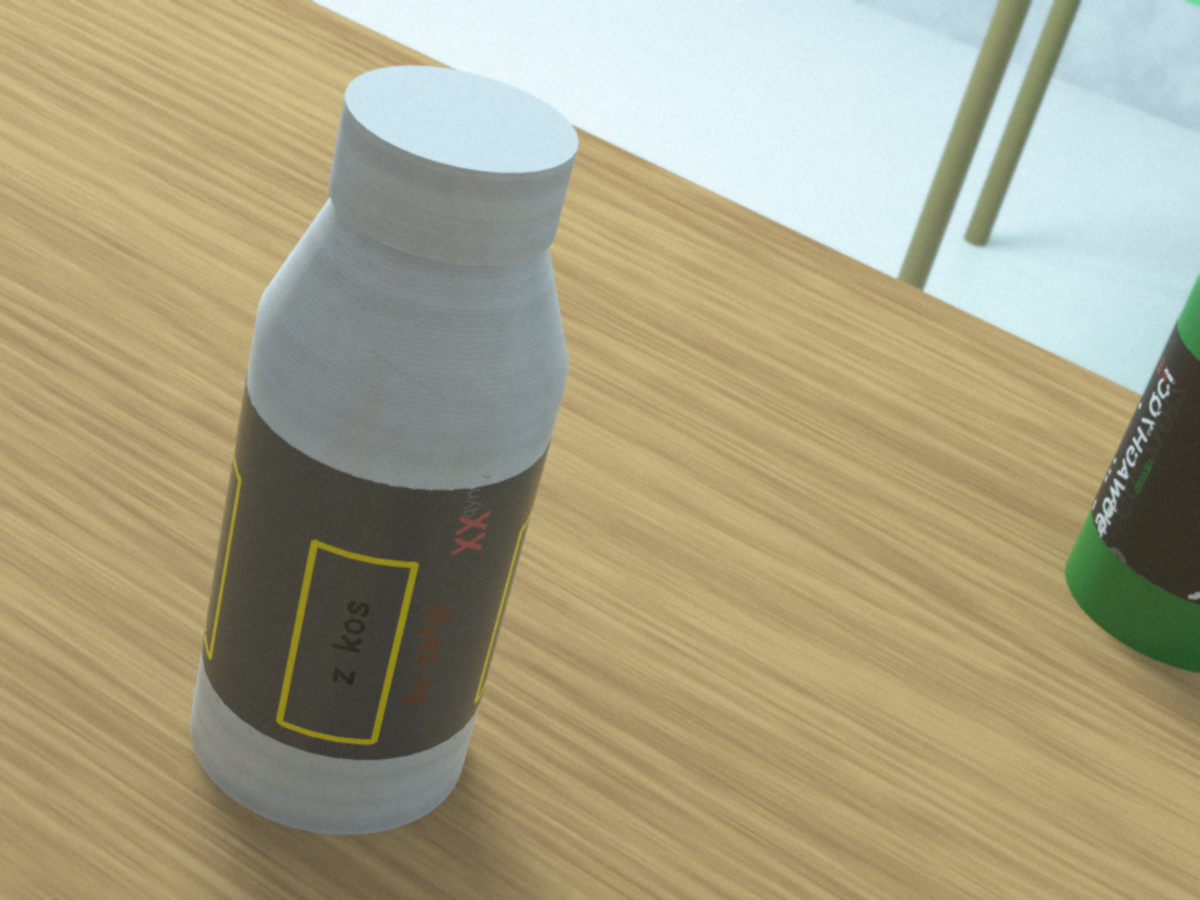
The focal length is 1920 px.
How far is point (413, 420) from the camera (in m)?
0.242
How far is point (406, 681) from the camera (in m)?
0.266
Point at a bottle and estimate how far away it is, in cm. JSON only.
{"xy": [387, 457], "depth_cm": 24.4}
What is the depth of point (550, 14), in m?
2.458
